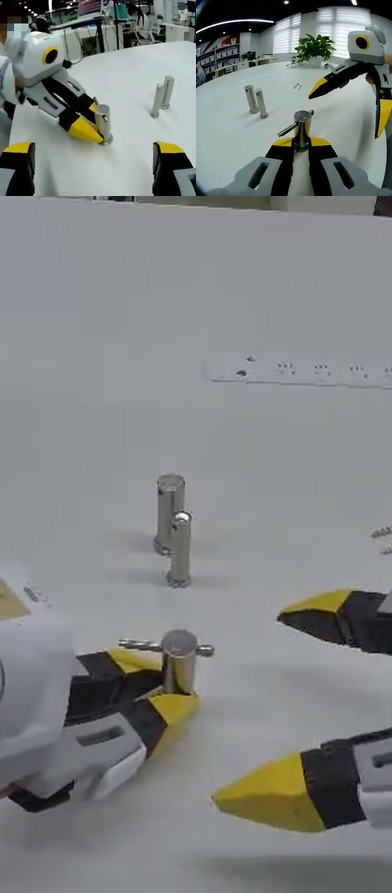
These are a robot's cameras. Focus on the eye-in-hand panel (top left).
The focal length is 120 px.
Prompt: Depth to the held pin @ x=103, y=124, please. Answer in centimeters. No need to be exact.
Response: 16

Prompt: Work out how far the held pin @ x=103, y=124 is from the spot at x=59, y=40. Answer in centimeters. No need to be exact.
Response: 13

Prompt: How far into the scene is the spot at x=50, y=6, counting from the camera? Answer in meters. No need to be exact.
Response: 3.97

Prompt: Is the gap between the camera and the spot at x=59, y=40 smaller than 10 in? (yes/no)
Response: Yes.

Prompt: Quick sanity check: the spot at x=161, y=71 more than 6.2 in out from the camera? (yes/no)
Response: Yes.

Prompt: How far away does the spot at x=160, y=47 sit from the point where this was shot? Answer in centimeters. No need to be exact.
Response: 58

